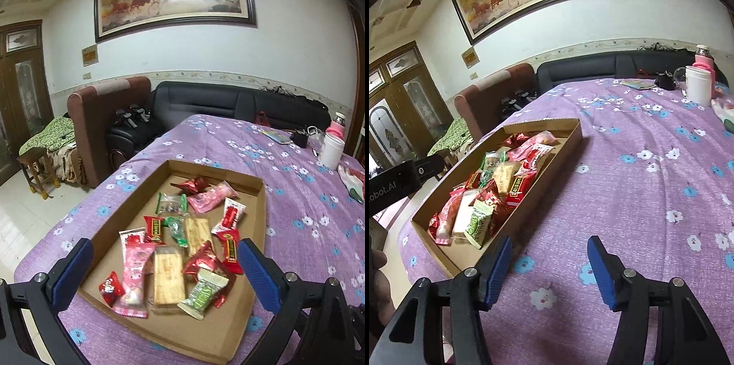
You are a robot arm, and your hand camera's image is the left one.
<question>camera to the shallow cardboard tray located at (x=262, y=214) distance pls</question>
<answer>Around 256 mm</answer>
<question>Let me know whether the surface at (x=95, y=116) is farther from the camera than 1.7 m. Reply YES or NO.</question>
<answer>NO</answer>
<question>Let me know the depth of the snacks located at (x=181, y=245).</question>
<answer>Around 214 mm</answer>
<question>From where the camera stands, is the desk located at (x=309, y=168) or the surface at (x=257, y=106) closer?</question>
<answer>The desk located at (x=309, y=168)</answer>
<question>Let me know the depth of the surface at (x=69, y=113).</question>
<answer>Around 1079 mm</answer>
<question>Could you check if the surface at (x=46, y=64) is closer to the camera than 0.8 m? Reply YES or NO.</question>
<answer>NO</answer>
